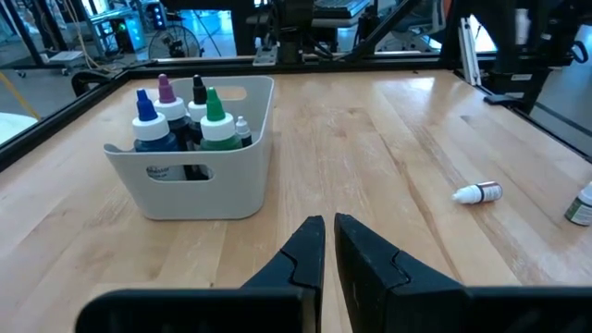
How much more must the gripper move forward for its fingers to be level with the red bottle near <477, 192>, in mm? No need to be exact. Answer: 170
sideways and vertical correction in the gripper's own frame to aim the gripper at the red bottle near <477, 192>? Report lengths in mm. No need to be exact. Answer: right by 165; down by 65
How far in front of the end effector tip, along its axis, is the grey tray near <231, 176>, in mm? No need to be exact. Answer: 142
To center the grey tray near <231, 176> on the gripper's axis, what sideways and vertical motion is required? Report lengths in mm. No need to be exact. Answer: left by 67; down by 37
